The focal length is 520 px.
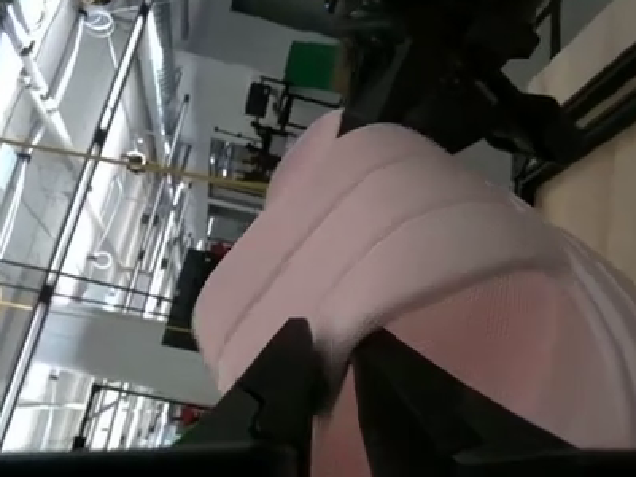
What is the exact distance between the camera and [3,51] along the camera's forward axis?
2898mm

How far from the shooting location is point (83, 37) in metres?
4.14

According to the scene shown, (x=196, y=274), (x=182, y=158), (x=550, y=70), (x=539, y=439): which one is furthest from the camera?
(x=182, y=158)

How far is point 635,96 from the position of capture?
0.53 metres

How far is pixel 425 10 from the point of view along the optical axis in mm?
218

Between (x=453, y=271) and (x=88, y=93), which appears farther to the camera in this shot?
(x=88, y=93)

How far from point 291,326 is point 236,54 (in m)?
5.49

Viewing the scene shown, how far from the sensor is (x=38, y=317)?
340.6 centimetres

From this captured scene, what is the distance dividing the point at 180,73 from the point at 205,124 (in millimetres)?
564

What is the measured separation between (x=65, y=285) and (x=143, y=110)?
2050 mm

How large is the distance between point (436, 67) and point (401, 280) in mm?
142

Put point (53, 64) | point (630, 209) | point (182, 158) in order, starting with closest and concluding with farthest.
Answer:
point (630, 209) < point (53, 64) < point (182, 158)

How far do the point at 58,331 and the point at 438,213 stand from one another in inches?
153.10

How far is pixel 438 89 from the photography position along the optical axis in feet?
0.78

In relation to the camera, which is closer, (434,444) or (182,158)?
(434,444)

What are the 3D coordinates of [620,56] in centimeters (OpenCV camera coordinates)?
(31.3, -18.9, 55.4)

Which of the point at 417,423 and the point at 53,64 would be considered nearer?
the point at 417,423

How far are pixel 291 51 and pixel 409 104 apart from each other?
5.36 meters

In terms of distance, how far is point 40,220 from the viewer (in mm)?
4099

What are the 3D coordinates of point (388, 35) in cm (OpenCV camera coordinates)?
(2.9, -8.5, 21.8)

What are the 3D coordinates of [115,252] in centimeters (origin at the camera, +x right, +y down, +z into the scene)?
(-179.8, 12.0, 444.7)

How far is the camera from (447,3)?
22.2 centimetres

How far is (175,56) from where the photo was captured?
512.1 cm
